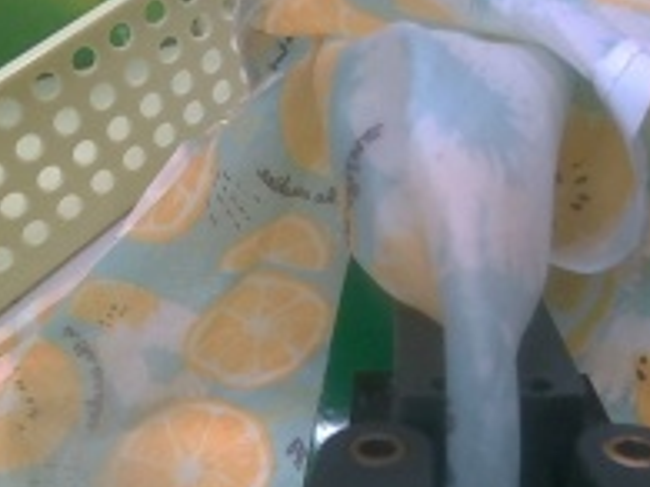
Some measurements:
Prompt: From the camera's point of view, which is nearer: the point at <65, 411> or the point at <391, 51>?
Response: point at <391, 51>

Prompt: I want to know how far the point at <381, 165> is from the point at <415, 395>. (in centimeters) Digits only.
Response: 3.4

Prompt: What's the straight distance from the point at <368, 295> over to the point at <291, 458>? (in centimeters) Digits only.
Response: 10.8

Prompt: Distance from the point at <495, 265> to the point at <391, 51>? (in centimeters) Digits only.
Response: 4.1

